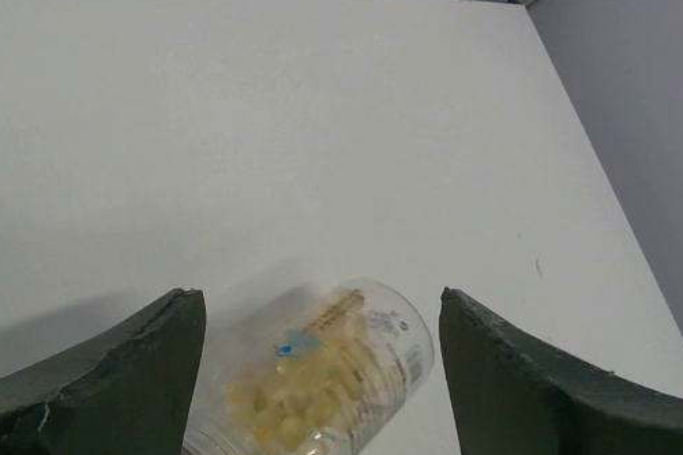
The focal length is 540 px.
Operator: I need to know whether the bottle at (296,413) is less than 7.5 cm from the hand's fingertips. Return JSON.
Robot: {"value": true}
